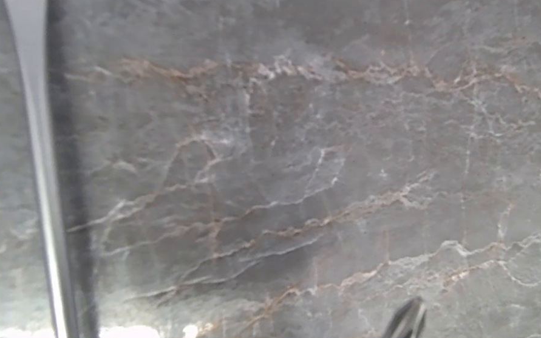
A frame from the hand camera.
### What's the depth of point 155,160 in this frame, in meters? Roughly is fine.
0.10

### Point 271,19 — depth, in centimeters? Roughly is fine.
10

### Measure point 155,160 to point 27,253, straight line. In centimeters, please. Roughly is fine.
4

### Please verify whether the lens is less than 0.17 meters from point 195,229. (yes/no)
Yes.

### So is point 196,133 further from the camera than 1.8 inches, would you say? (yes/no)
Yes.

